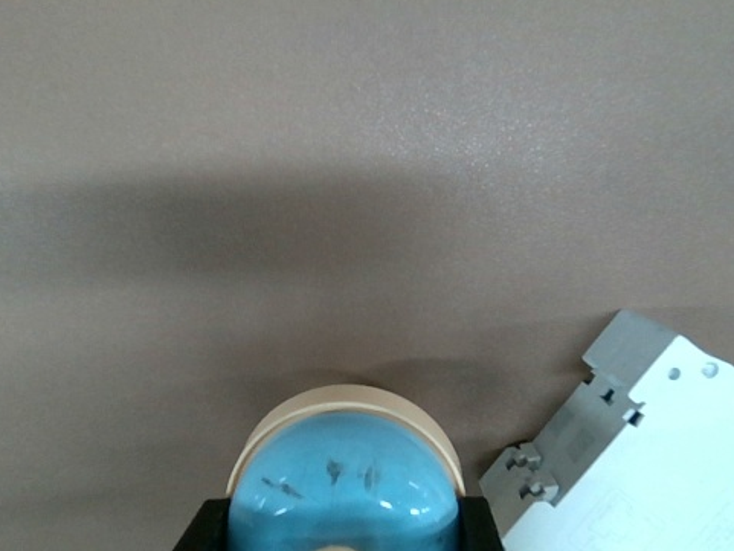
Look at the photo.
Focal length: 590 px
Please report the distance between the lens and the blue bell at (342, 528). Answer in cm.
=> 12.4 centimetres
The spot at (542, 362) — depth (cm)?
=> 18.0 centimetres
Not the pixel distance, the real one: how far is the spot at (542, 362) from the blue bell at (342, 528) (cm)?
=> 8.6 centimetres
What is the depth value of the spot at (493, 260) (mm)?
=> 176 millimetres
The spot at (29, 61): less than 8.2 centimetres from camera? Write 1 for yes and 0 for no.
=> 0
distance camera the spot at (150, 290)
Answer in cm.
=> 17.9 centimetres
